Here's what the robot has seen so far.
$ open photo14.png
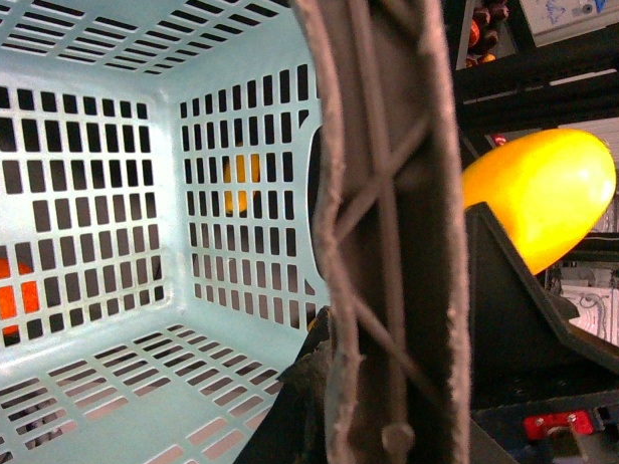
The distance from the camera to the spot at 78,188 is 286 millimetres.
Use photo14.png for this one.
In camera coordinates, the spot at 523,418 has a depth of 124 millimetres.
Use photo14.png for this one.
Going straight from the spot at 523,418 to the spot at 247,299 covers 227 millimetres.
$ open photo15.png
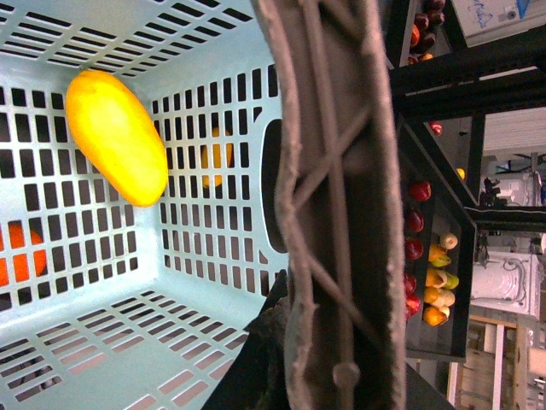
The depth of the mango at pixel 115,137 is 259 millimetres.
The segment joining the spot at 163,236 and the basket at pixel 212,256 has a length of 72 millimetres.
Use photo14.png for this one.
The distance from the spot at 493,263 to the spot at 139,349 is 273 millimetres.
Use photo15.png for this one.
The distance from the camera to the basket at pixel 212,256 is 311 millimetres.
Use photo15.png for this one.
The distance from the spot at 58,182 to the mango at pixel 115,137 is 67 millimetres.
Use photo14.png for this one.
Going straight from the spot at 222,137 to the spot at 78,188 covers 109 millimetres.
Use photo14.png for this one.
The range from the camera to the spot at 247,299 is 319 millimetres.
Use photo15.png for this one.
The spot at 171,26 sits 220 millimetres from the camera.
